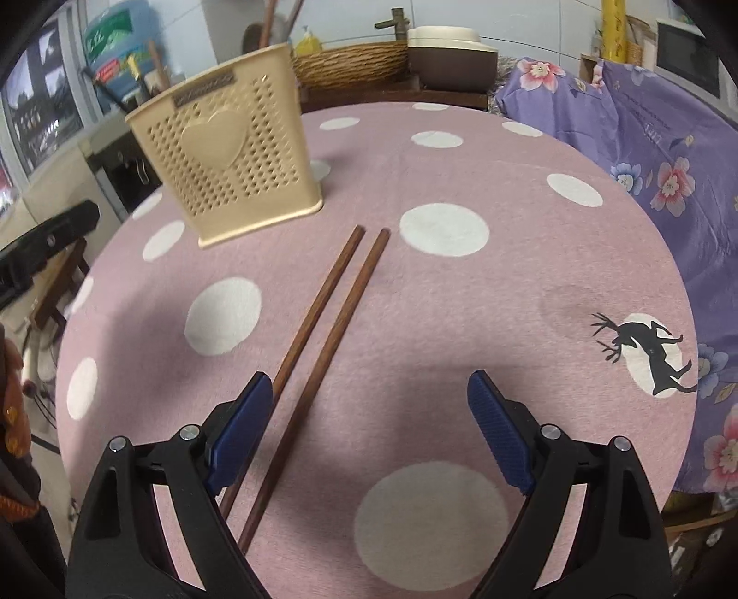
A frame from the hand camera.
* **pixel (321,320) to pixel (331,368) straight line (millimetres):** 34
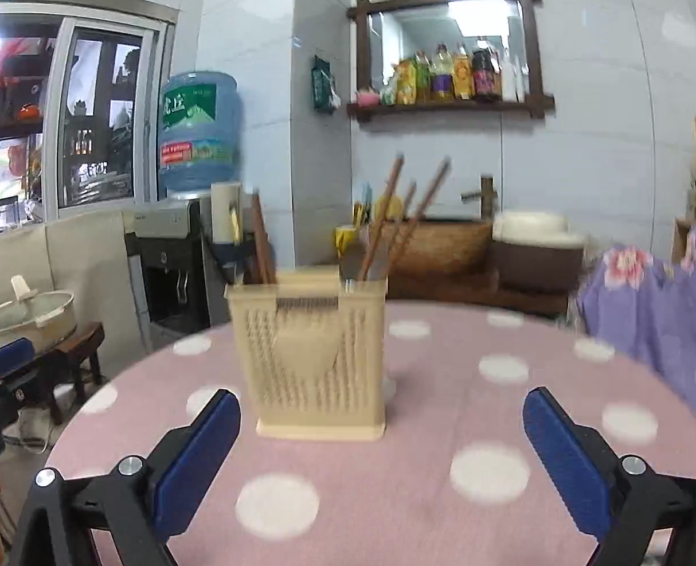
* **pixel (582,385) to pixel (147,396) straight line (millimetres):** 567
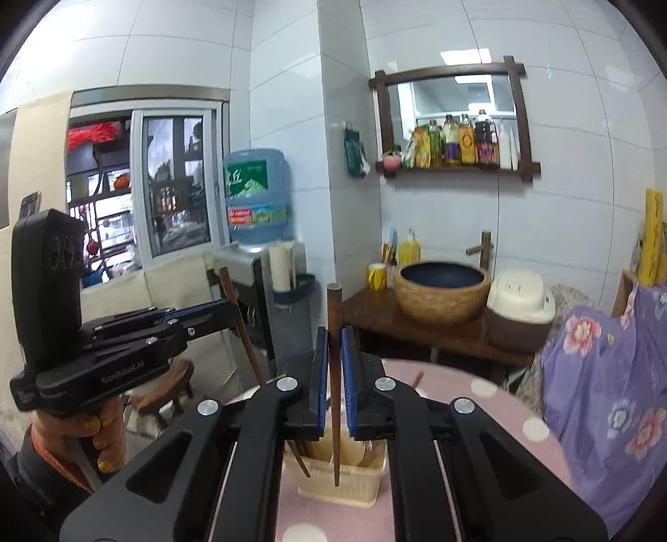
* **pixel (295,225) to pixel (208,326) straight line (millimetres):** 993
